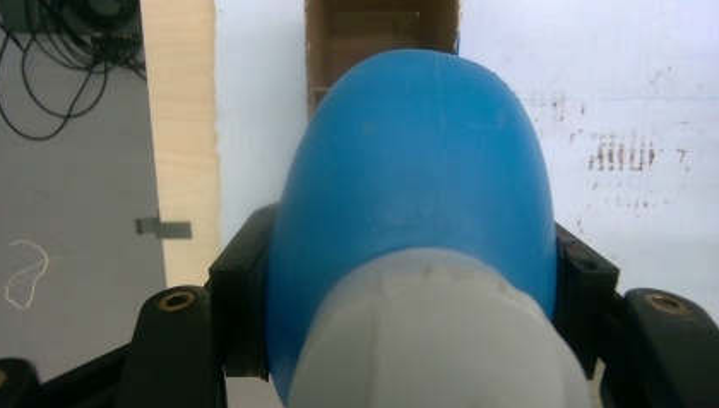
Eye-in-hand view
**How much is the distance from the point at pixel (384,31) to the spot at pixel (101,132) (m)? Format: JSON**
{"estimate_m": 1.067}

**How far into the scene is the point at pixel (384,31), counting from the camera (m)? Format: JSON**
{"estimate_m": 0.392}

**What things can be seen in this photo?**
Gripper fingers, a held container, an open box, cables, string

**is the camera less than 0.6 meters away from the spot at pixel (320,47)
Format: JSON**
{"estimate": true}

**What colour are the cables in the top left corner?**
Black

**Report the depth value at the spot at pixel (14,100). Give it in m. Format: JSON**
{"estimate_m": 1.093}

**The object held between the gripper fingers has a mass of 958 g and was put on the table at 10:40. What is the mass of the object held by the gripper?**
958 g

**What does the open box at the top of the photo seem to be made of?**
Cardboard

